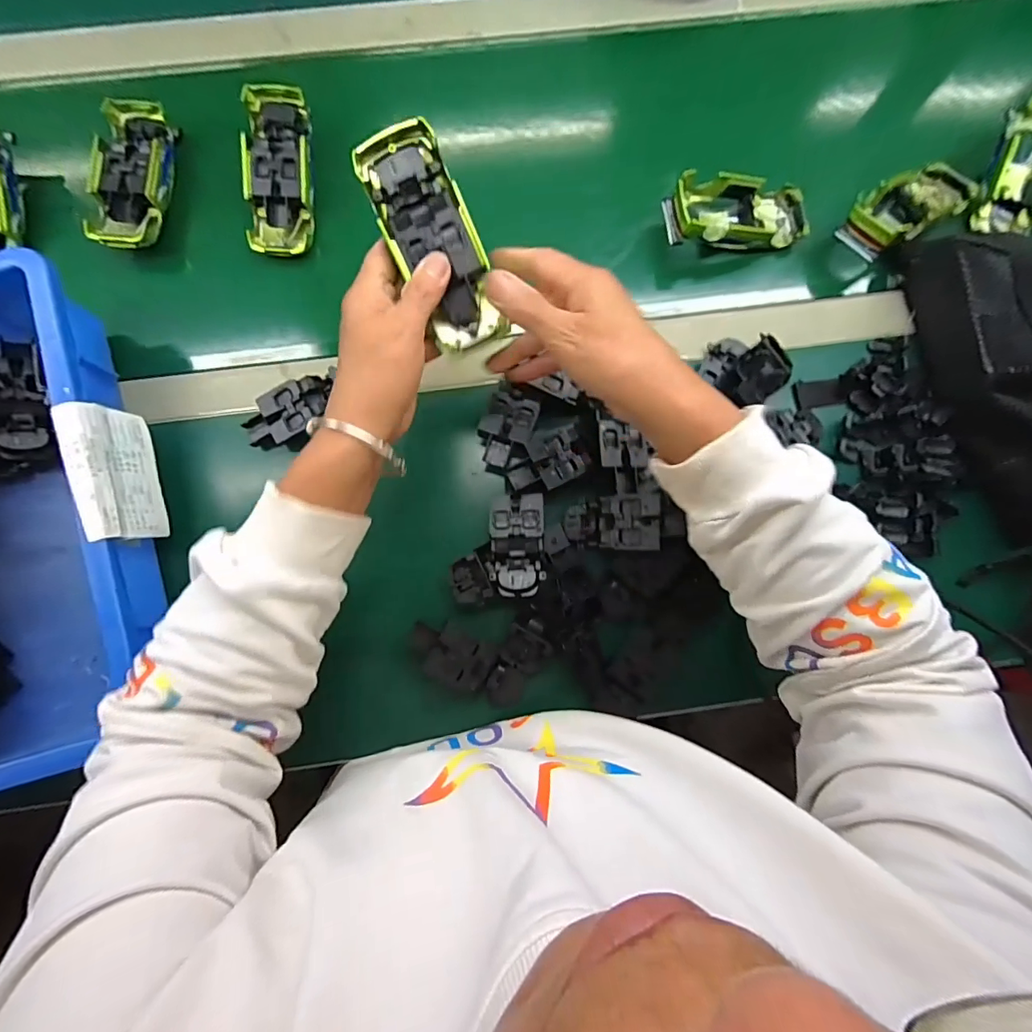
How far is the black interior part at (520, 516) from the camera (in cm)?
38.9
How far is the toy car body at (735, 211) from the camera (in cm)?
43.7
